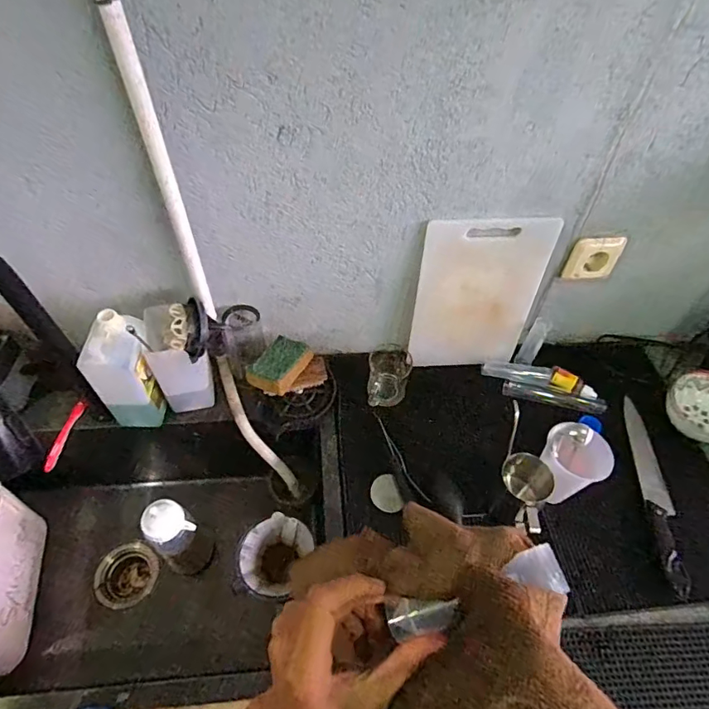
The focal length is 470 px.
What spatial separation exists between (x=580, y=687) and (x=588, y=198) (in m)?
0.59

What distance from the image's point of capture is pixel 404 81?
501mm

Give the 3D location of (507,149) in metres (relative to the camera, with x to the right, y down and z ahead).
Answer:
(0.188, -0.252, 0.576)

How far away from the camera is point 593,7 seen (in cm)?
46.0

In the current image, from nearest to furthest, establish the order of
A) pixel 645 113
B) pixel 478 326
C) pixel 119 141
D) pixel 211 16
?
1. pixel 211 16
2. pixel 645 113
3. pixel 119 141
4. pixel 478 326

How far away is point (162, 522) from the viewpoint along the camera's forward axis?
0.71m

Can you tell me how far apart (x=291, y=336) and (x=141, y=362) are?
25.4 cm

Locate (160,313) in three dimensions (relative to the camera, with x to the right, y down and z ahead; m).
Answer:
(-0.293, -0.062, 0.704)

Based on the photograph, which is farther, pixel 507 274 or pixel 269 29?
pixel 507 274

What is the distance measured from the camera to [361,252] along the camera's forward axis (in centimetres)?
69.5

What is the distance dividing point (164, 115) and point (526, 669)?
576 mm

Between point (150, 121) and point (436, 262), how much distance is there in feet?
1.36

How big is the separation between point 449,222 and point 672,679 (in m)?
0.66

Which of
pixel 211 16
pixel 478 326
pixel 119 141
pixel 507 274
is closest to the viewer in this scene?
pixel 211 16

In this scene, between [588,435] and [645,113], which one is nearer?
[645,113]

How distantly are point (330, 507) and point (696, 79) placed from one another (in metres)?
0.72

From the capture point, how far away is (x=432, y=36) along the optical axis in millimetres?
469

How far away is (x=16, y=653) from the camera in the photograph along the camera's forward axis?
29.22 inches

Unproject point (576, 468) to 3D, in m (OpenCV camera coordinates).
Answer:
(0.320, 0.164, 0.683)

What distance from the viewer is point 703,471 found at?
0.79 m

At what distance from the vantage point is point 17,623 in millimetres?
745

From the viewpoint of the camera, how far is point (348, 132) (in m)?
0.54
